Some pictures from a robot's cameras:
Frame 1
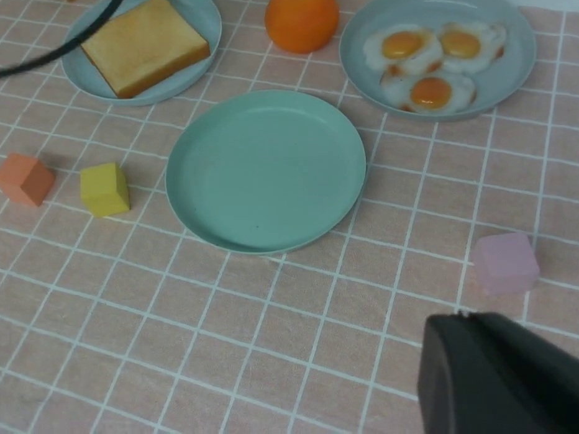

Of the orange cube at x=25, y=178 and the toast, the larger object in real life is the toast.
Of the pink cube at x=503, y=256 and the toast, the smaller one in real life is the pink cube.
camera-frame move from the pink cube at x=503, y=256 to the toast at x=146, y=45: 0.295 m to the left, 0.215 m up and 0.185 m forward
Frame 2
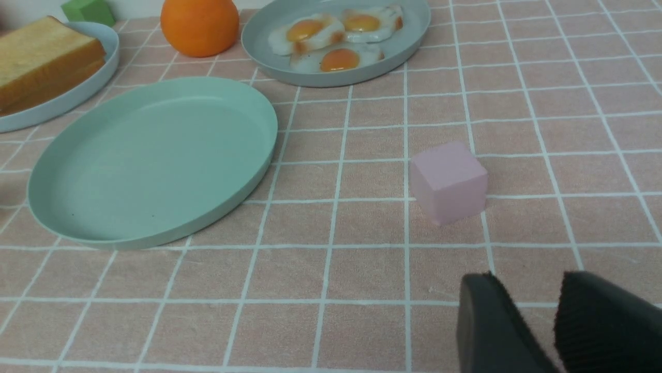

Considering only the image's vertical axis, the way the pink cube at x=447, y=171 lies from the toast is down.
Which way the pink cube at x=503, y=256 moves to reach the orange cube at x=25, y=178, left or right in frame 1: left.
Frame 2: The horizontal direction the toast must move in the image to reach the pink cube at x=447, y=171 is right.
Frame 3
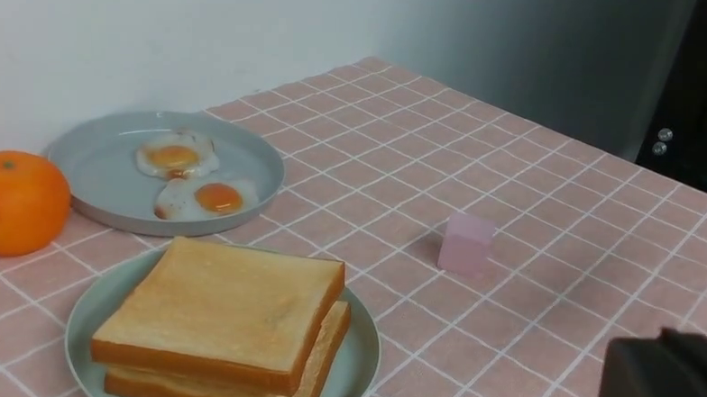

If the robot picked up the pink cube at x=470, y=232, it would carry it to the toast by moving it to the left in the frame.
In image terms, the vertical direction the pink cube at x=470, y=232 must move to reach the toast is down.
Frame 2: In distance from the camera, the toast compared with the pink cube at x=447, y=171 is farther.
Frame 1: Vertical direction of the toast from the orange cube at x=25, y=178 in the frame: up
